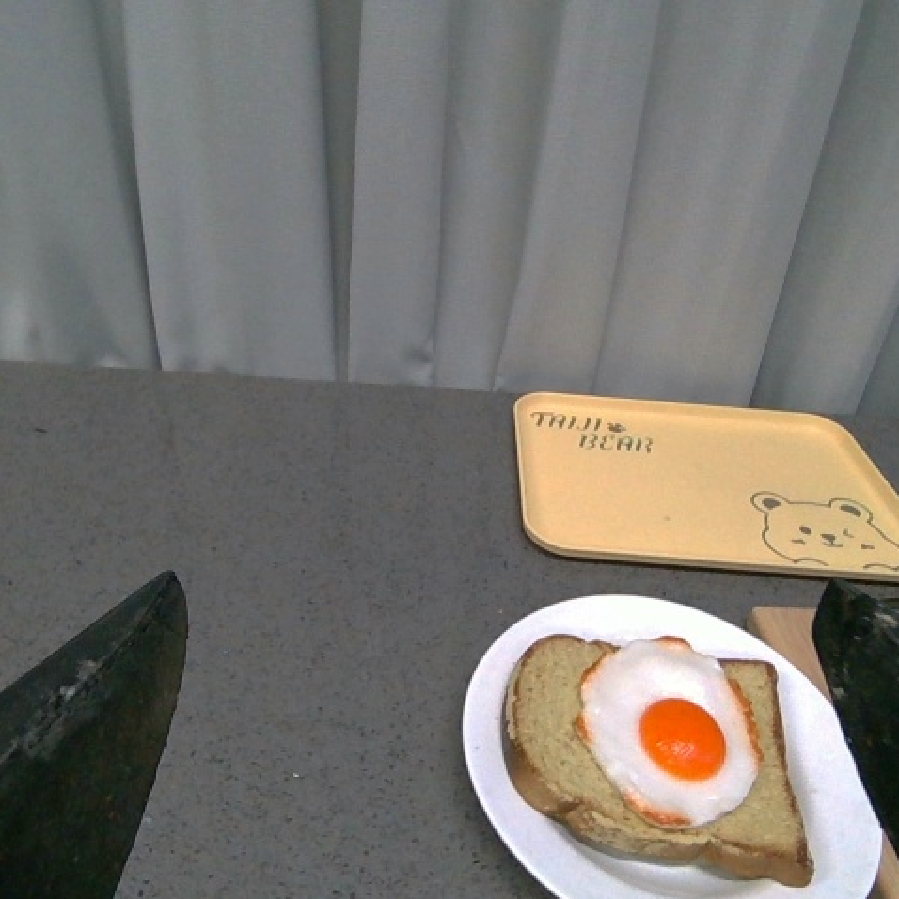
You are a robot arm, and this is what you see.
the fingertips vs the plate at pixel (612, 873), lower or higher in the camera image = higher
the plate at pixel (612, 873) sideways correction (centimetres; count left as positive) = -7.5
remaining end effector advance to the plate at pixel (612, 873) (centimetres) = 12.2
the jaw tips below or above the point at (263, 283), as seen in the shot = below
